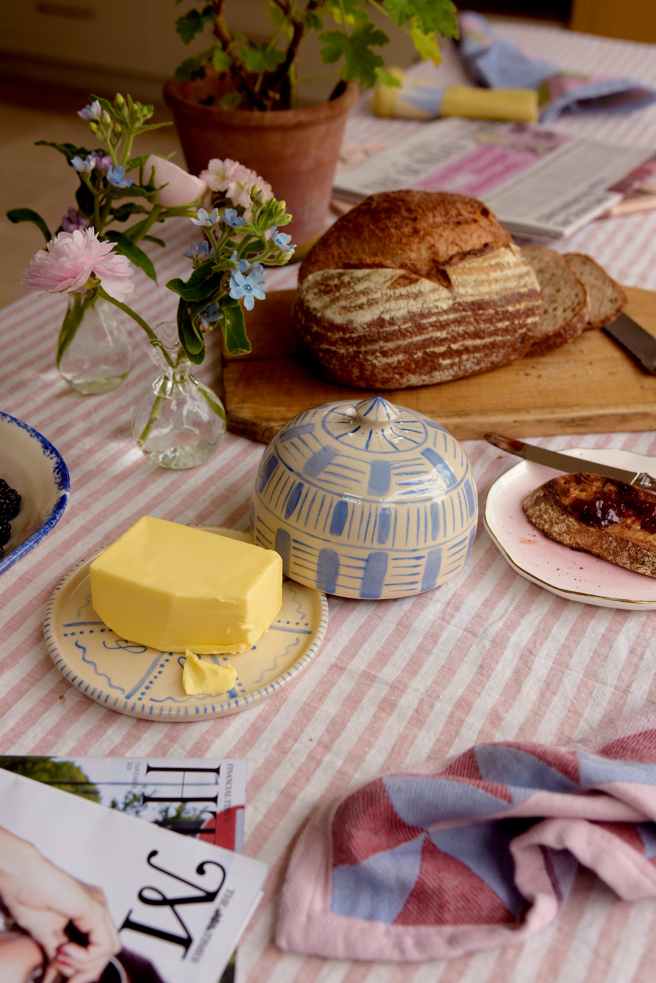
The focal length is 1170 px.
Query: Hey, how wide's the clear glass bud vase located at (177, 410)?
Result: About 0.065 metres
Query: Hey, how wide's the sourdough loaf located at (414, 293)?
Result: About 0.193 metres
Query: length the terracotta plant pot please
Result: About 0.171 metres
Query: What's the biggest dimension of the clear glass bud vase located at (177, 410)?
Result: About 0.109 metres
